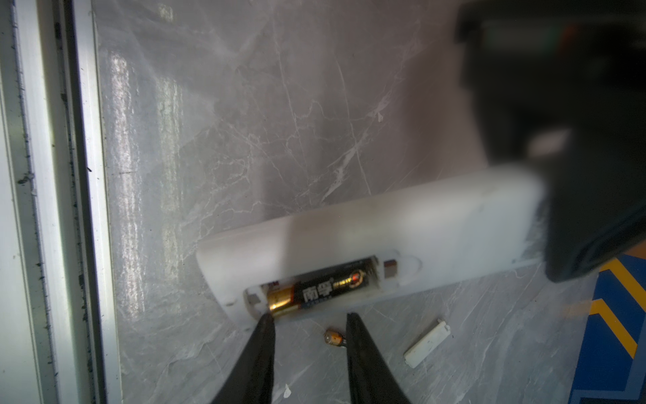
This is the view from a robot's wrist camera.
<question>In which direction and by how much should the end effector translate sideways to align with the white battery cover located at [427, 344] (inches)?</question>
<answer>right: 5.1</answer>
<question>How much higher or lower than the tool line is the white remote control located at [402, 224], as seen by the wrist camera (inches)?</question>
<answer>up: 1.7</answer>
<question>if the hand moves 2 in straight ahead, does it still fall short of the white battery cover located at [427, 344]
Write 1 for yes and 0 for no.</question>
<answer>1</answer>
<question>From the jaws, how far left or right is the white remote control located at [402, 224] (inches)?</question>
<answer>right: 1.2</answer>
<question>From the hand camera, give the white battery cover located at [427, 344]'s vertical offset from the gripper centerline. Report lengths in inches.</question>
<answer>down: 6.7</answer>
